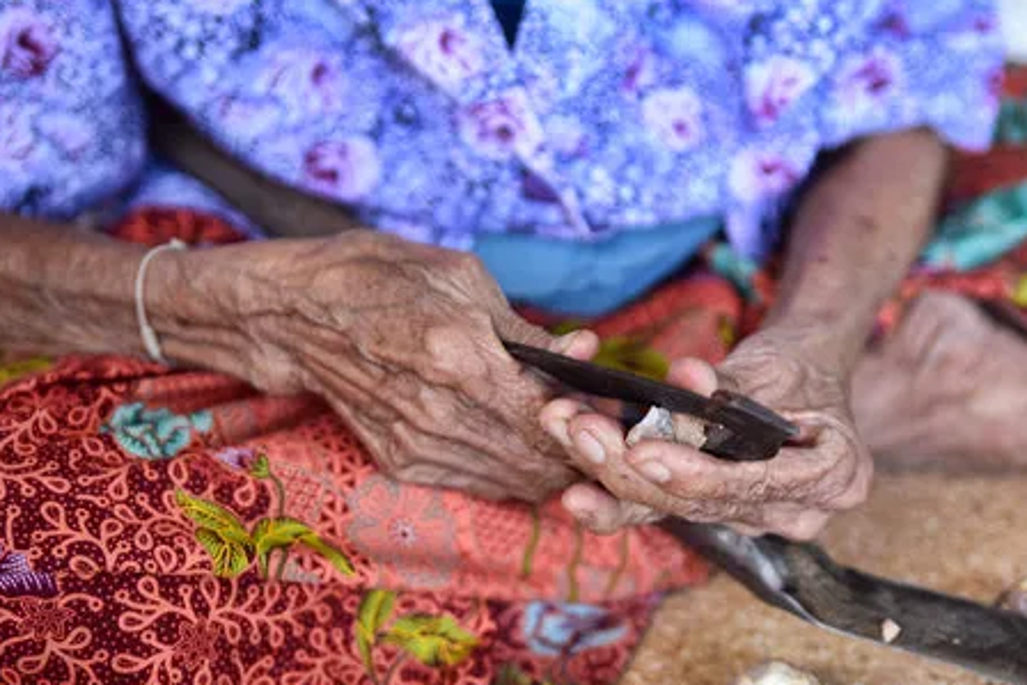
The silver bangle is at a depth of 96 cm.
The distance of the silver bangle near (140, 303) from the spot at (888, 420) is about 42 cm.
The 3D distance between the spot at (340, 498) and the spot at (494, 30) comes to 23 cm.
